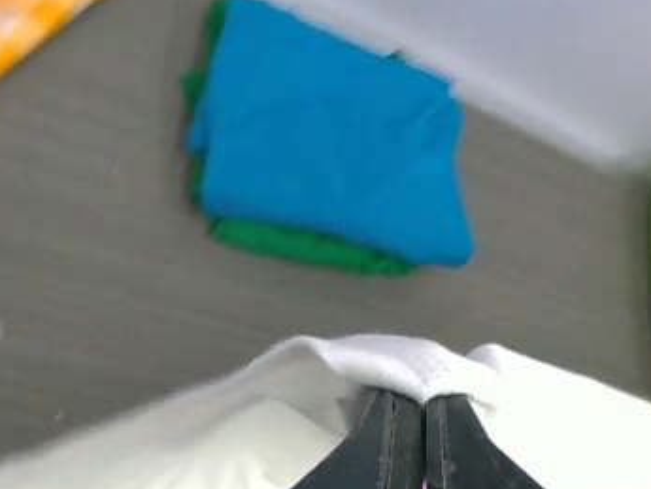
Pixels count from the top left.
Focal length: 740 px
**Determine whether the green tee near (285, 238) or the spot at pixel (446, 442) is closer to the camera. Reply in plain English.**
Looks like the spot at pixel (446, 442).

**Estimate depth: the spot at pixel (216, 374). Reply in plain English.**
0.559 meters.

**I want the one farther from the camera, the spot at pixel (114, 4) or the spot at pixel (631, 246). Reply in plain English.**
The spot at pixel (631, 246), by depth.

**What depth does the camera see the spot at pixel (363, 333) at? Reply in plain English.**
Somewhere near 0.628 meters.

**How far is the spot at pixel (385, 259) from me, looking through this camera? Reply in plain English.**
0.635 meters, roughly.

